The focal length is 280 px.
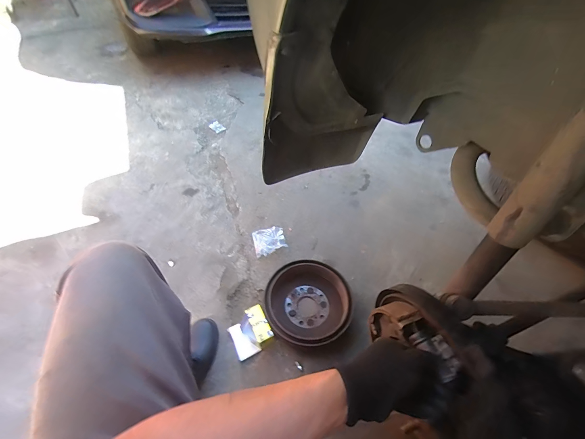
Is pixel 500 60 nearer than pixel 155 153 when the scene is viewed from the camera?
Yes

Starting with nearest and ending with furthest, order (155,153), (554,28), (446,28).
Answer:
(554,28) → (446,28) → (155,153)

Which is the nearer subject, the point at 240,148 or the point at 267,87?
the point at 267,87

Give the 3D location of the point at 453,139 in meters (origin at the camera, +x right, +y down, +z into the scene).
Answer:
(0.311, -0.156, 0.533)

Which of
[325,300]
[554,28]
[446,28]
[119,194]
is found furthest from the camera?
[119,194]

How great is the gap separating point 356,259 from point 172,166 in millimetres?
916

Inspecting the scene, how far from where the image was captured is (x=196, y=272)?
96.2cm

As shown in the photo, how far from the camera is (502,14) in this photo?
0.357 metres

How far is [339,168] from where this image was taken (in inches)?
52.63

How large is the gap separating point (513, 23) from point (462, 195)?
1.008 ft

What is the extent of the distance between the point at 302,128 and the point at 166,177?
0.909 meters

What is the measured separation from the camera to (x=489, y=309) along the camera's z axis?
440 millimetres

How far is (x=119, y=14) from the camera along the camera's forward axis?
149.1 centimetres

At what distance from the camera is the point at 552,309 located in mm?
452

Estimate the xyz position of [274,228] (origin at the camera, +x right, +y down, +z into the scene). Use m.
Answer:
(-0.068, 0.037, 1.068)

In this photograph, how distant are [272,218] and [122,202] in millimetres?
643

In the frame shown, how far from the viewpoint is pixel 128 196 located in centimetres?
117.5

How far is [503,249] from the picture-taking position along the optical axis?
0.422 metres

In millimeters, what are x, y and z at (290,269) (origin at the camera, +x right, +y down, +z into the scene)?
(-7, 164, 901)

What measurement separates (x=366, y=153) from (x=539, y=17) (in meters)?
1.094

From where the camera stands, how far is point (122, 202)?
1.164 meters

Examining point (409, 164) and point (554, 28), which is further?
point (409, 164)

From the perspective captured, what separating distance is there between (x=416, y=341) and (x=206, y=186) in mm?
1041
